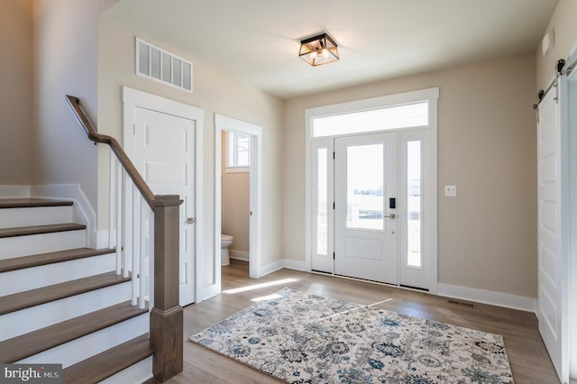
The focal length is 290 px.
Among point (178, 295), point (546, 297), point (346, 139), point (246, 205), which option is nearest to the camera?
point (178, 295)

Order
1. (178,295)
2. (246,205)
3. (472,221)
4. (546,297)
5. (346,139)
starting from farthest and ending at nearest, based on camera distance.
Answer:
1. (246,205)
2. (346,139)
3. (472,221)
4. (546,297)
5. (178,295)

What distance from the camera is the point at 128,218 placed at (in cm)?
211

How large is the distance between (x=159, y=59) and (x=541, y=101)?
11.9 feet

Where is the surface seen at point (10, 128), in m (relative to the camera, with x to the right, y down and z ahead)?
(-2.84, -0.65, 2.93)

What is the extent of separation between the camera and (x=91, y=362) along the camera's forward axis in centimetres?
173

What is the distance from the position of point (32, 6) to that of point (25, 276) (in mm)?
2973

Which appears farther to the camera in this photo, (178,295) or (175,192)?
(175,192)

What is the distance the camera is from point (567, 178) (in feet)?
6.40

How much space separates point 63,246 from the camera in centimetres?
229

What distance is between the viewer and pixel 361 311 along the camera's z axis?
3.07 meters

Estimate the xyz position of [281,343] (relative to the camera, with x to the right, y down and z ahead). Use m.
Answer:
(-0.06, 1.28, 2.41)

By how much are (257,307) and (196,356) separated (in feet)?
3.19

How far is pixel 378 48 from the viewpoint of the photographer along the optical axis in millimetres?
3014

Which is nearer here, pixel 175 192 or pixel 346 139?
pixel 175 192

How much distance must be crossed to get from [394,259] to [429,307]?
2.56 ft

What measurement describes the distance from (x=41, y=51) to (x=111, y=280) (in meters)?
2.62

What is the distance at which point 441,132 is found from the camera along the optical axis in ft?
11.7

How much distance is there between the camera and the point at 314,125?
4.54 m

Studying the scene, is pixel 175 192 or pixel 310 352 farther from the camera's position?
pixel 175 192

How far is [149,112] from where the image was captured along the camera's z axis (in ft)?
9.26

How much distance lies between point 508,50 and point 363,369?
3.44 meters

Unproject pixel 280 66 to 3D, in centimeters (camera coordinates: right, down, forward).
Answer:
(-9, -152, 347)
